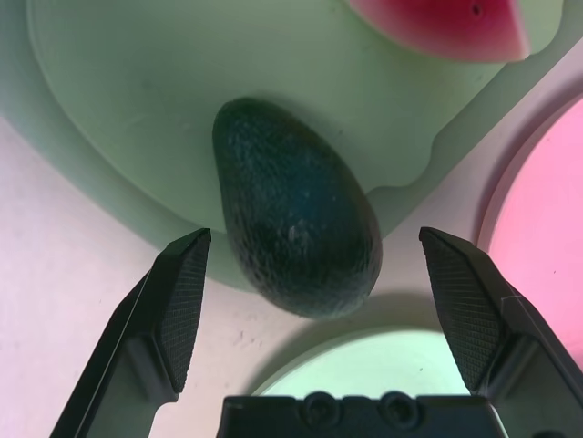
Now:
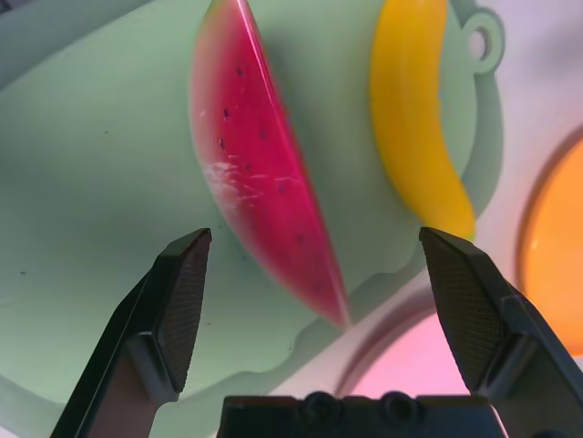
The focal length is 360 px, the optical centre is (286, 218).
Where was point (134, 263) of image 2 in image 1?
[256, 81]
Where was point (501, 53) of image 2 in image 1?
out of view
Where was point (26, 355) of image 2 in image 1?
[174, 195]
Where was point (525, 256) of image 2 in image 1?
out of view
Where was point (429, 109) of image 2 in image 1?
out of view
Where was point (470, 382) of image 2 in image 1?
on the gripper
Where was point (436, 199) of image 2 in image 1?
out of view
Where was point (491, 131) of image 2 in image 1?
out of view
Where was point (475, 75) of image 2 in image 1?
out of view
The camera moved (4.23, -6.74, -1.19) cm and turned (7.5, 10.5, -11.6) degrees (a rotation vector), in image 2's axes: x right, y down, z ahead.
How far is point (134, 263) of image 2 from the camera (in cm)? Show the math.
Match in image 1: (256, 81)
Lens distortion: small
With the camera's turn undone = (256, 81) rotated by (-7.5, -10.5, 11.6) degrees = (214, 120)
Parallax in y = 120 − 263 = -143 px
Pixels from centre = 120 − 218 = -98 px
Depth = (focal length × move down − pixels from centre × move ahead) / parallax = (360 × (-6.74) − (-98) × (-1.19)) / (-143) = (-2426.4 − 116.62) / (-143) = -2543.02 / (-143) = 17.8 cm
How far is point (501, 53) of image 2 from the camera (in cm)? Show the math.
Match in image 1: out of view, so can't triangulate
Depth by eye ≈ 23.9 cm
